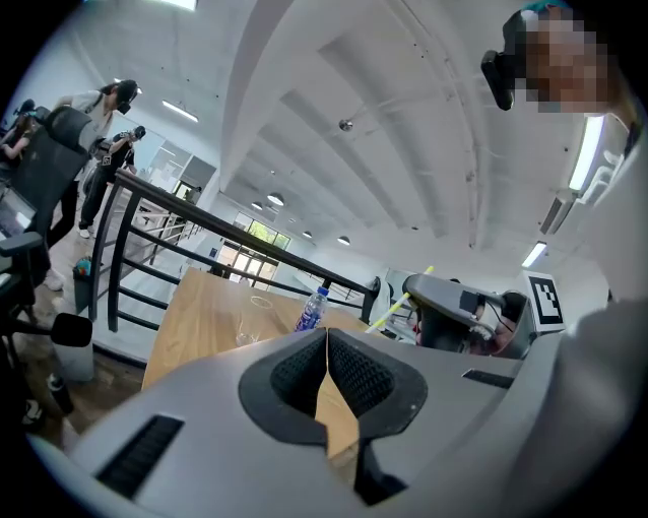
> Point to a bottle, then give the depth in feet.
[312, 309], 1.7 feet
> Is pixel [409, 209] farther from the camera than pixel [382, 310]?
yes
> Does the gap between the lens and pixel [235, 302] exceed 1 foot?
yes
